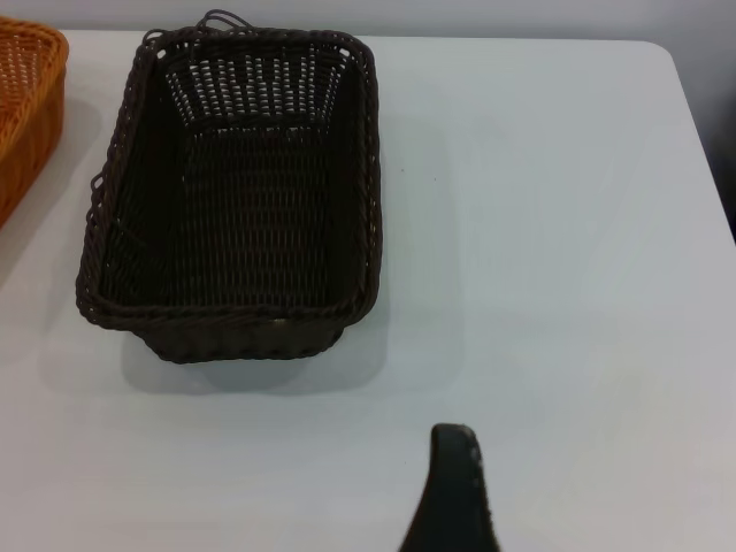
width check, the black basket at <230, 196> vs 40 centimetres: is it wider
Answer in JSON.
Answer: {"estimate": false}
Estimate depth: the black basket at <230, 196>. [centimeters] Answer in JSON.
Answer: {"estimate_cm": 63.3}
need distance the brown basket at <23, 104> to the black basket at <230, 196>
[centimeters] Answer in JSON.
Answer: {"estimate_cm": 18.4}
